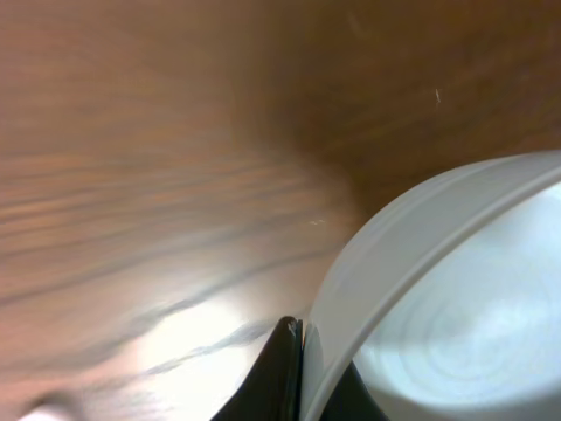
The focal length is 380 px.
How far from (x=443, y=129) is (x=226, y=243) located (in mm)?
95

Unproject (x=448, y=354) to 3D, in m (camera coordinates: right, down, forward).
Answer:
(0.061, 0.052, 0.134)

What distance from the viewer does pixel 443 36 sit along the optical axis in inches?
5.23

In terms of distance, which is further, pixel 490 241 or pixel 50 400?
pixel 50 400

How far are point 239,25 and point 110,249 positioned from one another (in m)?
0.100

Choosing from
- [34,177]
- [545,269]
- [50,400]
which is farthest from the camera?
[50,400]

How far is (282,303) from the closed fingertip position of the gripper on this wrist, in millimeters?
63

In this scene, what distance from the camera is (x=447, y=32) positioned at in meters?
0.132

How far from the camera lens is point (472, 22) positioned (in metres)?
0.131

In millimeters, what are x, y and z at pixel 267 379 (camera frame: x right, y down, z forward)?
(-2, 28, 63)

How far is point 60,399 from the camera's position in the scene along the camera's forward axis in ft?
0.564

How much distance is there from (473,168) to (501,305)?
51 mm

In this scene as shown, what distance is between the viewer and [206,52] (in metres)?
0.138

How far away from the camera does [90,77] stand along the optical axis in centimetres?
14.2

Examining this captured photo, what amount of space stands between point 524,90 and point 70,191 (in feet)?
0.581

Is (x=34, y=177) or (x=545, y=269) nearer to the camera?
(x=545, y=269)

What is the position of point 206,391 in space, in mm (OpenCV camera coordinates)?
(-32, 79, 168)

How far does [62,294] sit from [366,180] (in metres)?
0.133

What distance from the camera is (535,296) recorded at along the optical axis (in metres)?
0.129

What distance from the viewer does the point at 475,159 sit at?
0.463 ft

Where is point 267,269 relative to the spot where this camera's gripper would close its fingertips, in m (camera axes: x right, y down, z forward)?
(-0.010, -0.011, 0.060)

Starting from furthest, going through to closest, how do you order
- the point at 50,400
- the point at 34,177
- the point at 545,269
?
the point at 50,400 > the point at 34,177 > the point at 545,269

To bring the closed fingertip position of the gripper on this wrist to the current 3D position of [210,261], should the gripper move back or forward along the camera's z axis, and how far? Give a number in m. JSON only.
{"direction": "forward", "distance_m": 0.060}

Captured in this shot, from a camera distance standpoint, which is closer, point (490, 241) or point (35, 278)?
point (490, 241)

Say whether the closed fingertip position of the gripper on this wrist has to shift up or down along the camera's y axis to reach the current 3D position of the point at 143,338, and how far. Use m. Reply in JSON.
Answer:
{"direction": "down", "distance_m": 0.020}

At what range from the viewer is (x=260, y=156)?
14.5 cm
